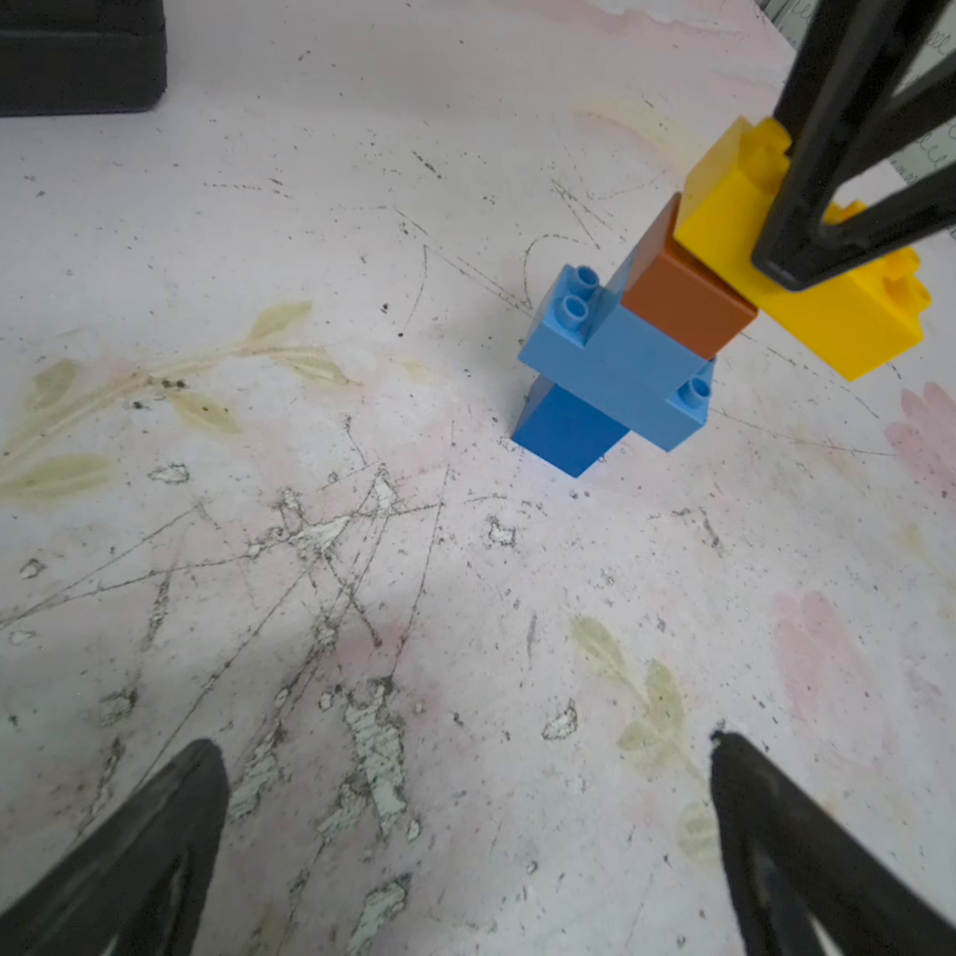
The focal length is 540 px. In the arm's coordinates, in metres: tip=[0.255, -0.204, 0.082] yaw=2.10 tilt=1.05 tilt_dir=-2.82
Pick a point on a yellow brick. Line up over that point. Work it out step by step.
Yellow brick: at (815, 323)
Going straight down, the gripper lands at: (387, 785)
Offset right in the picture ≈ 0.081 m
Offset up in the picture ≈ 0.094 m
Picture right, in the arm's axes = (cos(yaw), sin(yaw)) = (cos(2.10), sin(2.10)) = (-0.505, 0.863)
Picture up, in the arm's axes = (-sin(yaw), cos(yaw)) = (-0.863, -0.505)
Move = offset right * picture right + offset up * picture up = 0.081 * (-0.505, 0.863) + 0.094 * (-0.863, -0.505) = (-0.122, 0.022) m
New position = tip + move = (0.255, -0.204) + (-0.122, 0.022) = (0.133, -0.182) m
Length of the move = sqrt((-0.122)^2 + 0.022^2) = 0.124 m
Lined up before the move (within 0.02 m)? 0.124 >= 0.02, so no
